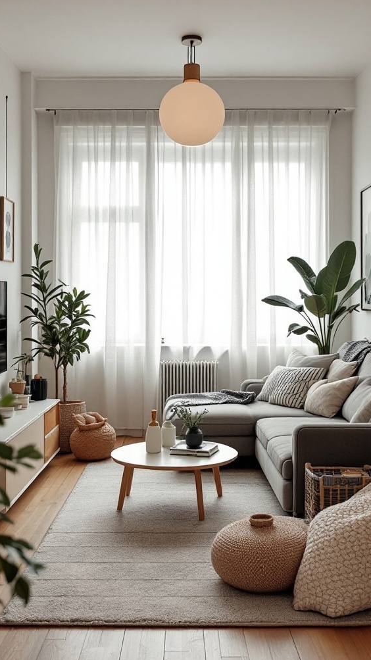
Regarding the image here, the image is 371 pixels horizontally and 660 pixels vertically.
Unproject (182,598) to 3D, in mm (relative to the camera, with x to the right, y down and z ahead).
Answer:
(-12, 1101, 2561)

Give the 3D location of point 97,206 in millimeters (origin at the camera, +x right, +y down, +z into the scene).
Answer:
(-804, -1123, 5675)

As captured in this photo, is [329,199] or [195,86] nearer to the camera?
[195,86]

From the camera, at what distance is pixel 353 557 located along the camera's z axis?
2.41 metres

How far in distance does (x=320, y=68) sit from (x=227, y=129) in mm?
939

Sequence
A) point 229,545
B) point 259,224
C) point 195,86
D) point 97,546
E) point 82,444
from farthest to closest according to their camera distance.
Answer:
1. point 259,224
2. point 82,444
3. point 195,86
4. point 97,546
5. point 229,545

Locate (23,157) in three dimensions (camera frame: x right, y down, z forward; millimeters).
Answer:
(-1426, -1516, 5498)

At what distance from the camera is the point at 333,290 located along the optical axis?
506 centimetres

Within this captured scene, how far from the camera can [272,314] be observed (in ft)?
18.6

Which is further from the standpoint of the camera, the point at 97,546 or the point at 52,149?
the point at 52,149

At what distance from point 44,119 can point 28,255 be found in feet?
4.23

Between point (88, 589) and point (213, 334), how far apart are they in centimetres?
339

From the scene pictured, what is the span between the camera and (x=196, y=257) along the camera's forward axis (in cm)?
574

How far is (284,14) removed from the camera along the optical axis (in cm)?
433

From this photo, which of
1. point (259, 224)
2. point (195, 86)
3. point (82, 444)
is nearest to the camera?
point (195, 86)

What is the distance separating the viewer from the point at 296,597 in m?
2.50

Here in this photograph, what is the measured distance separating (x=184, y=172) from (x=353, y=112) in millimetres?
1625

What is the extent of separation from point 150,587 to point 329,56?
432cm

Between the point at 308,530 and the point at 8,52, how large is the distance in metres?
4.30

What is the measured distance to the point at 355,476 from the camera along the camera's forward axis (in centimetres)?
300

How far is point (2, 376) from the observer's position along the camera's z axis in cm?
478

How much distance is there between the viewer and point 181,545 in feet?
10.3

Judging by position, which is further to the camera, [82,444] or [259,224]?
[259,224]
